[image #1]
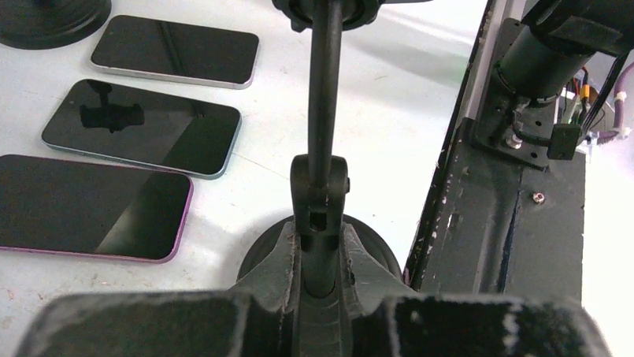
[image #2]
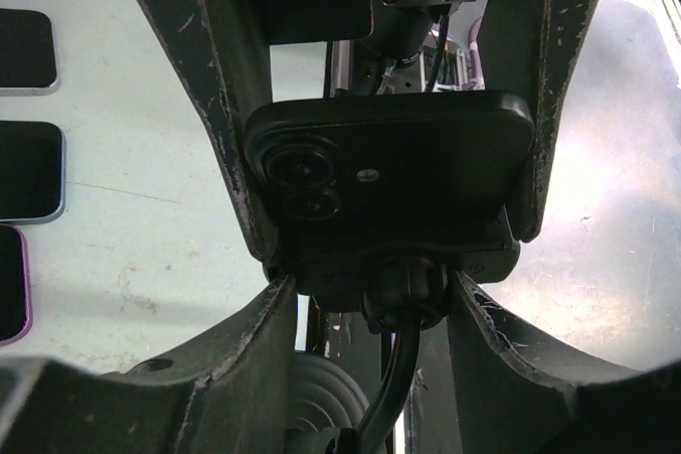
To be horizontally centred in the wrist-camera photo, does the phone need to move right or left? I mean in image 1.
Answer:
right
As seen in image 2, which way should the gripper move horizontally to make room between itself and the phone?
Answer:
right
